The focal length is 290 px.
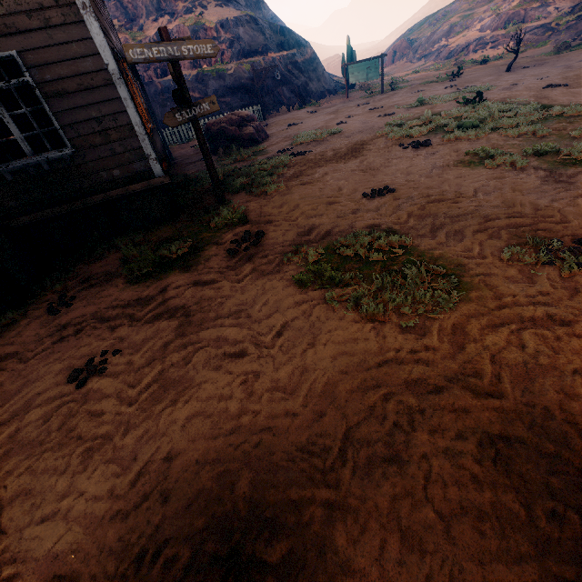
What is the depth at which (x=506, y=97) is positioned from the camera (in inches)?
426

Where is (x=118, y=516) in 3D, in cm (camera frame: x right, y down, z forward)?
(-119, 156, 201)

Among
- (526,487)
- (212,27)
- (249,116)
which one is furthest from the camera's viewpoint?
(212,27)

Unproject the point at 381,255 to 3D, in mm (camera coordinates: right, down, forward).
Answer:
(1238, -491, 3980)

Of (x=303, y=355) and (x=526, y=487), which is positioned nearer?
(x=526, y=487)

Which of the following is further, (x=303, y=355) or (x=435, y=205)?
(x=435, y=205)

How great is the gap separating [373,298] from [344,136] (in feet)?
31.4

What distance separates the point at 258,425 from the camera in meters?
2.36

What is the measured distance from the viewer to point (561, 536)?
61.1 inches

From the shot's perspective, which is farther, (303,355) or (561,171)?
(561,171)

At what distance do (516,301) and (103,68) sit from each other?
7.21m

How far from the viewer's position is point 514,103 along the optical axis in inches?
391

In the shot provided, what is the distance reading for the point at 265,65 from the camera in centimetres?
2167

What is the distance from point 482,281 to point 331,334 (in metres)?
1.83

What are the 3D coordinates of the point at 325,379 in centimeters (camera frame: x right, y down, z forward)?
(31, 79, 260)

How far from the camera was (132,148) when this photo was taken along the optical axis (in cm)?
582

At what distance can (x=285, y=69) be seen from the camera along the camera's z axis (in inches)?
881

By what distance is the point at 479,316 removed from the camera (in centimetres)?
287

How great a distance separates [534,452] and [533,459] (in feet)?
0.17

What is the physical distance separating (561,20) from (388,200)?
31256 millimetres

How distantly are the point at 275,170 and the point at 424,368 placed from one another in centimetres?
730

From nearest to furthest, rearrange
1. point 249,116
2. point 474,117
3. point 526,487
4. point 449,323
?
point 526,487 < point 449,323 < point 474,117 < point 249,116

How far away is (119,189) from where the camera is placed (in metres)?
6.01
